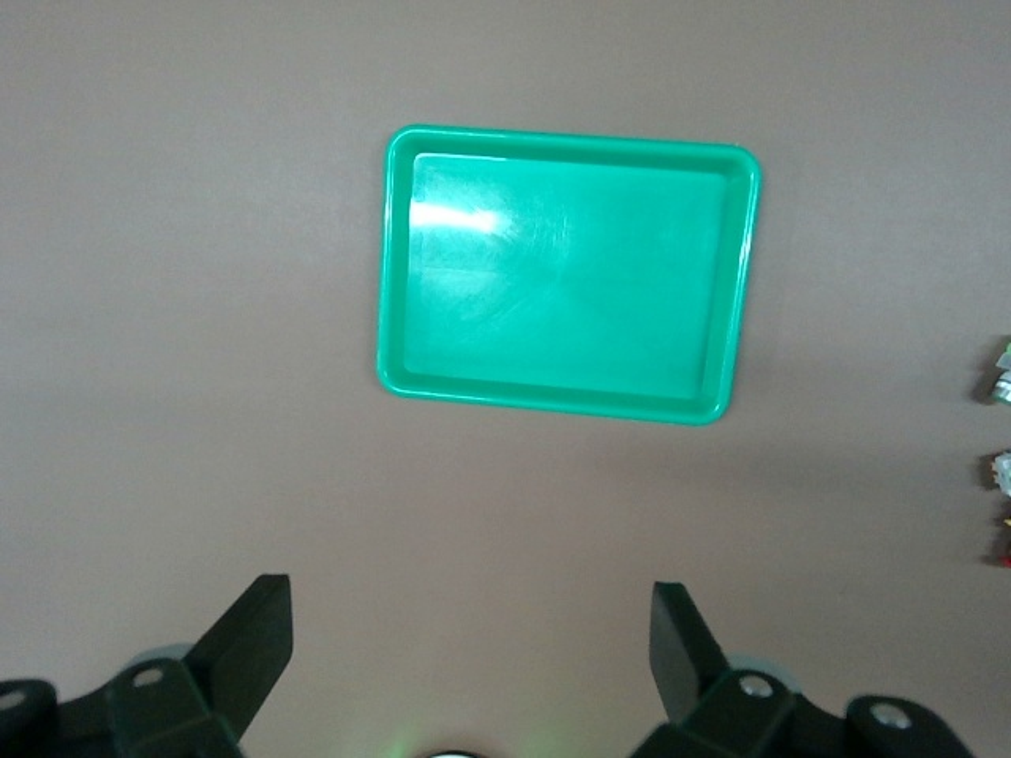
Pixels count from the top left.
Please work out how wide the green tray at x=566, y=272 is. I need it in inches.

Around 13.2 in

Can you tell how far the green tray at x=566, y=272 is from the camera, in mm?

Around 586 mm

